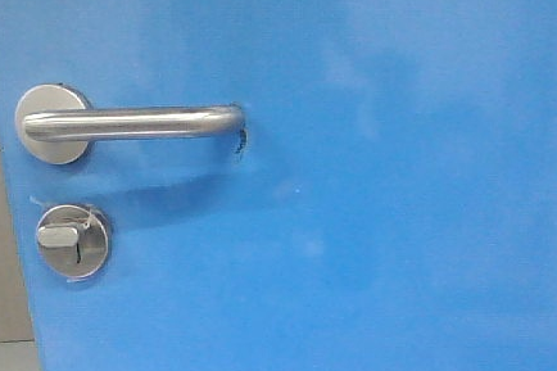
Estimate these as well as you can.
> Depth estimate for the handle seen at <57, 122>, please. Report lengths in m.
approximately 0.37 meters
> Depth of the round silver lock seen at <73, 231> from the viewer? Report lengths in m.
approximately 0.43 meters
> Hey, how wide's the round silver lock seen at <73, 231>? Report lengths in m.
approximately 0.05 meters
